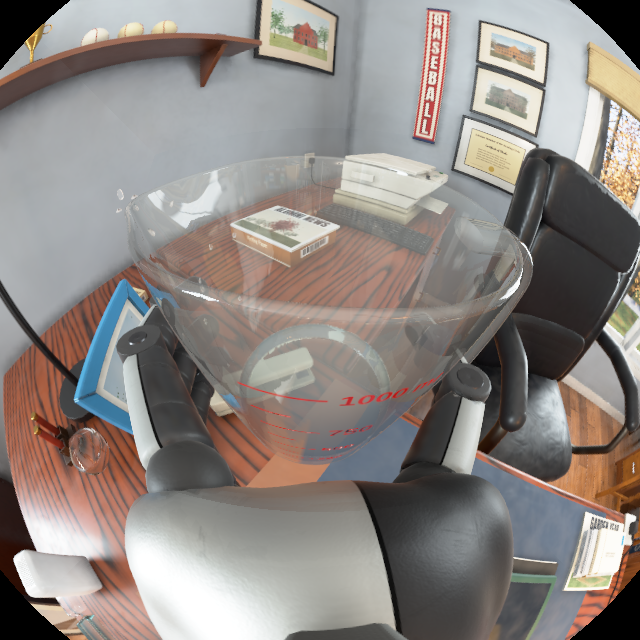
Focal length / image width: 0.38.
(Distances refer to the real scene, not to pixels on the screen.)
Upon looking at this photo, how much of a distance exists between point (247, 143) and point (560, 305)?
127.2 centimetres

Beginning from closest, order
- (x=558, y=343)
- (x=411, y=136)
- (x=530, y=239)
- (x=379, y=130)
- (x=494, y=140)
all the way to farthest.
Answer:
(x=530, y=239), (x=558, y=343), (x=494, y=140), (x=411, y=136), (x=379, y=130)

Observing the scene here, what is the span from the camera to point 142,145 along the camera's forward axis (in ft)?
1.537

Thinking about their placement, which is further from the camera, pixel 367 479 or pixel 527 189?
pixel 527 189

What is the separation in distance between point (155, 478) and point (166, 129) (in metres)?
0.912

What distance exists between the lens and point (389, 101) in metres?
0.992

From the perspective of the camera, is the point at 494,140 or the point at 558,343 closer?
the point at 558,343

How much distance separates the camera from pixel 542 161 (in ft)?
1.026

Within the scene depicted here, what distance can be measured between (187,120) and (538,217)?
41.95 inches

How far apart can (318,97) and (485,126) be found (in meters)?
0.893

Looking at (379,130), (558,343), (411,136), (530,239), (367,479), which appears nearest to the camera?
(367,479)

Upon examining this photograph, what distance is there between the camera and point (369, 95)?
1022 mm

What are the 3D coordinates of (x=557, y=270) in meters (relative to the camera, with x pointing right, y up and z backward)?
(0.660, 0.138, -0.440)

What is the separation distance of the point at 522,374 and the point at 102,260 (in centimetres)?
112.0

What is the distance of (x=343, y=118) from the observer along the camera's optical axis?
1.140 meters

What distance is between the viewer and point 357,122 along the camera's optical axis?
1.189m

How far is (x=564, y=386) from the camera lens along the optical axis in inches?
46.43

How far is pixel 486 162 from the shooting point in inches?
35.69

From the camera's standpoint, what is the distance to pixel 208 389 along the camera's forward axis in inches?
4.54

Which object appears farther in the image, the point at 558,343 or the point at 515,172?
the point at 515,172

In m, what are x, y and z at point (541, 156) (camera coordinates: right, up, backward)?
(0.542, 0.400, -0.321)

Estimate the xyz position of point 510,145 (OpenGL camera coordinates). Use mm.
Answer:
(990, 907, -758)

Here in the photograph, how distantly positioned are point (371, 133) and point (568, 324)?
1455mm
